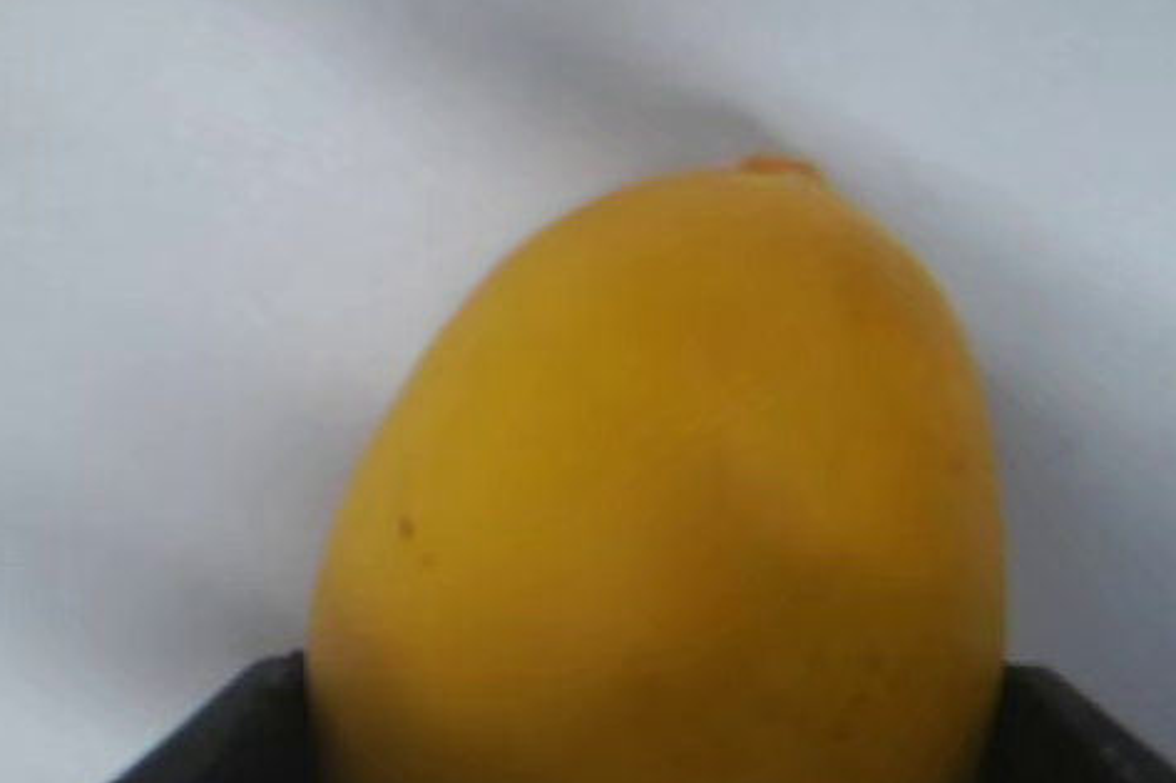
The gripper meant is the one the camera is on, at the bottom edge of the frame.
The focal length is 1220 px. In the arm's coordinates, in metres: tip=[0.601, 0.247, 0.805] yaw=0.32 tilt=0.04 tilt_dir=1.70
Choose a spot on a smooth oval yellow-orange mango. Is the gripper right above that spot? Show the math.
Smooth oval yellow-orange mango: at (672, 620)
Where the gripper would land: (645, 748)
Offset right in the picture ≈ 0.001 m
Offset up in the picture ≈ 0.026 m
Picture right, in the arm's axes = (cos(yaw), sin(yaw)) = (cos(0.32), sin(0.32)) = (0.949, 0.315)
Picture up, in the arm's axes = (-sin(yaw), cos(yaw)) = (-0.315, 0.949)
Move = offset right * picture right + offset up * picture up = 0.001 * (0.949, 0.315) + 0.026 * (-0.315, 0.949) = (-0.007, 0.025) m
Goal = tip + move = (0.601, 0.247) + (-0.007, 0.025) = (0.594, 0.272) m
Length of the move = sqrt((-0.007)^2 + 0.025^2) = 0.026 m
Lined up (within 0.02 m)? 0.026 >= 0.02, so no
